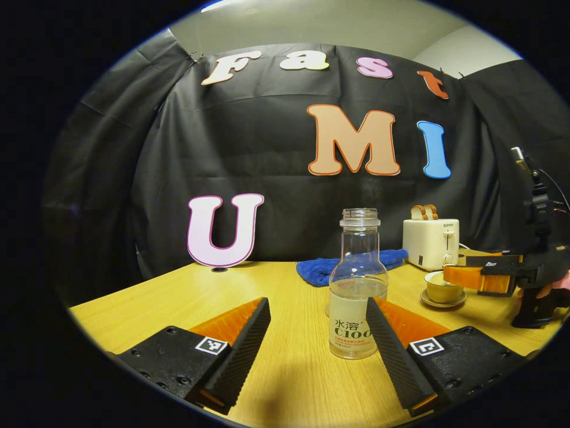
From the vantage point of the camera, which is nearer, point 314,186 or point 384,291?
point 384,291

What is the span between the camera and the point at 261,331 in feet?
0.358

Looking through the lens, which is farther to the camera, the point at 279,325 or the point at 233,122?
the point at 233,122

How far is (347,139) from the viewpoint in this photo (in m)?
0.586

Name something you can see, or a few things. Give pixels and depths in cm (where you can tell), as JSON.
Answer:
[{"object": "clear uncapped water bottle", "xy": [357, 286]}, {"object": "teacup", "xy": [442, 288], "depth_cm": 18.8}]

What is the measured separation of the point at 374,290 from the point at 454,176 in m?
0.742

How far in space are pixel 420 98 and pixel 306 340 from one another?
1.015m

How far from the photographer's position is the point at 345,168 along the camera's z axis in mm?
593

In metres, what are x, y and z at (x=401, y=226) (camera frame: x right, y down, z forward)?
(0.403, 0.050, 0.574)

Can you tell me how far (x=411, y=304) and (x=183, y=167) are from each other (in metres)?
0.856

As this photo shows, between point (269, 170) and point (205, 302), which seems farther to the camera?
point (269, 170)

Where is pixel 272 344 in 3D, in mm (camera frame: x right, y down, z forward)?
(-25, 179, 182)

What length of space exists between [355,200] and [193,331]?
0.598 metres

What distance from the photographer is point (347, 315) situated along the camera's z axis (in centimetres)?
13.7

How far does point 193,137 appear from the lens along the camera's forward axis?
2.215ft

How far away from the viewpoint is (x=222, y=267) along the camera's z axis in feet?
1.858

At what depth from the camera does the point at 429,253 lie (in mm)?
365

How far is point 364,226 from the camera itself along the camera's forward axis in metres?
0.147
